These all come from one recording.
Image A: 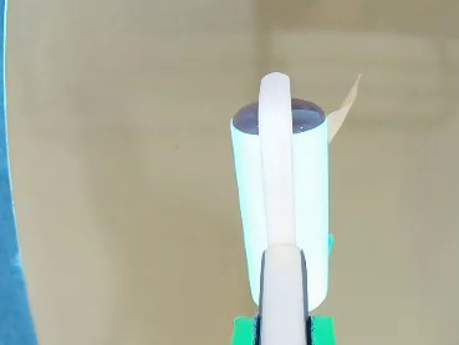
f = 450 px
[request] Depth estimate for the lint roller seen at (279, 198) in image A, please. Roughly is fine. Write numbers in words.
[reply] One hundred sixty-five millimetres.
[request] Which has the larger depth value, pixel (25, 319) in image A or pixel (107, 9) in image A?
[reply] Pixel (25, 319) in image A.
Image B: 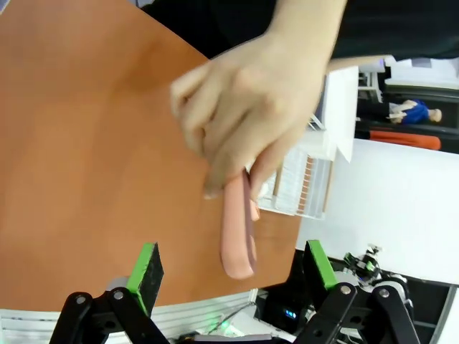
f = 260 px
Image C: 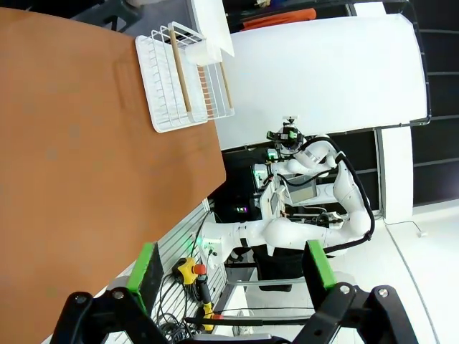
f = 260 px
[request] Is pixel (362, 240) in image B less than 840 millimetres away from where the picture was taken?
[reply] No.
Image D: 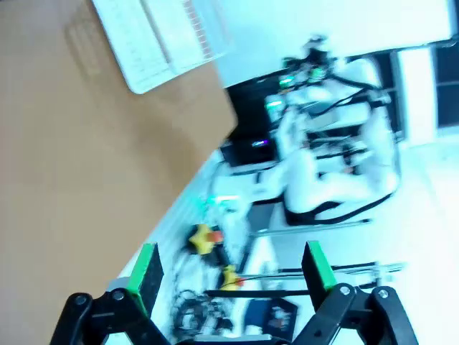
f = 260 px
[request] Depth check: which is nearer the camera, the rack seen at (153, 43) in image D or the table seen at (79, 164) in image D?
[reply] The table.
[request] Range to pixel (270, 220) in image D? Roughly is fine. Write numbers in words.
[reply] Two thousand nine hundred fifty-six millimetres.
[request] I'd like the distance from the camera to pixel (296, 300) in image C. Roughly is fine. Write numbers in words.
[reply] Two thousand five hundred ninety-nine millimetres.
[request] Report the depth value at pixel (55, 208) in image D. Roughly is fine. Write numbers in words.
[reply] Three hundred sixty-four millimetres.
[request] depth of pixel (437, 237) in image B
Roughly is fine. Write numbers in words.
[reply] One thousand one hundred ninety-two millimetres.
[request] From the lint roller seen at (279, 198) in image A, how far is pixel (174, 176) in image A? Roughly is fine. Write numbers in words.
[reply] Three hundred eight millimetres.
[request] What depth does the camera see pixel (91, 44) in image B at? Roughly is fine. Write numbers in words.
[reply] Three hundred sixty-five millimetres.
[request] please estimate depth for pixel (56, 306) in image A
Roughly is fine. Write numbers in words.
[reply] Four hundred eighty-two millimetres.
